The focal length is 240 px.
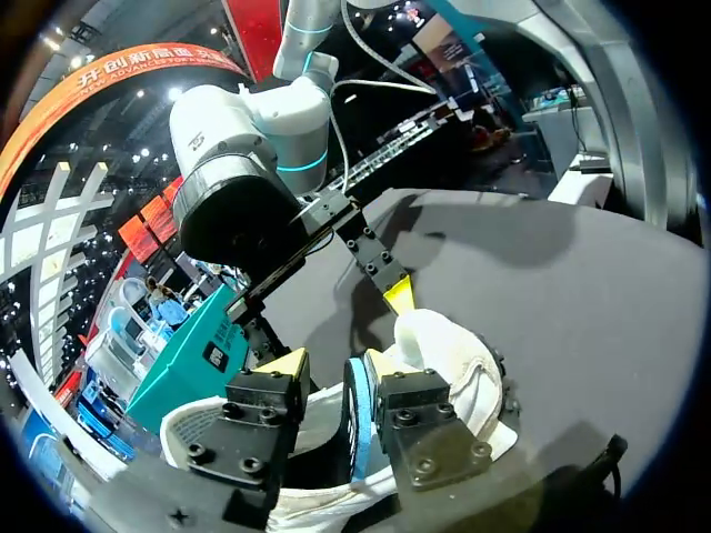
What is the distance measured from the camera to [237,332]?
1.666 ft

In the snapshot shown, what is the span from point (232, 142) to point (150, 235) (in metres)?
6.25

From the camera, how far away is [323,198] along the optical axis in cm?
15.7

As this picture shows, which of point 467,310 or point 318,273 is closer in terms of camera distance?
point 467,310

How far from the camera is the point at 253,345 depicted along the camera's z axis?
167 mm

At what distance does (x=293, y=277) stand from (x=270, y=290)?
558 mm

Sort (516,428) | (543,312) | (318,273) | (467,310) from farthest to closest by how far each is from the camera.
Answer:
(318,273) > (467,310) > (543,312) > (516,428)

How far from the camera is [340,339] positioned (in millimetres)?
333

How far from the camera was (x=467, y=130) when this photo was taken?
8.780ft

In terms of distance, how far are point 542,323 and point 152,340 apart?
582.5cm

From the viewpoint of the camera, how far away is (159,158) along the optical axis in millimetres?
3950

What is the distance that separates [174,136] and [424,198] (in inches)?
21.51

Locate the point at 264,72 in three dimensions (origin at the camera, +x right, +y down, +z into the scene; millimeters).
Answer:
(-1499, -3510, 3001)

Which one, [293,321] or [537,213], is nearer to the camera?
[537,213]

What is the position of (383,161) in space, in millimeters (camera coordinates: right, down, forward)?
(378, -1084, 2264)

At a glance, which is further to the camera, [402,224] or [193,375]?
[402,224]

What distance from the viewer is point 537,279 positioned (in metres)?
0.18

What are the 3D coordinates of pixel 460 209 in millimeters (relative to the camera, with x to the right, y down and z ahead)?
(213, -106, 399)

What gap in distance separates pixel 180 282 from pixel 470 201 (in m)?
6.09

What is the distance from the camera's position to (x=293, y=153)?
0.28m

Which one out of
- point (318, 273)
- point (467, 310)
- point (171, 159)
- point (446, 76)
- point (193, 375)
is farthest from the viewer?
point (171, 159)

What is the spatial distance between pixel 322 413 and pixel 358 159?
245.8cm

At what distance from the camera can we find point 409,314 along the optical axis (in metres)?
0.11
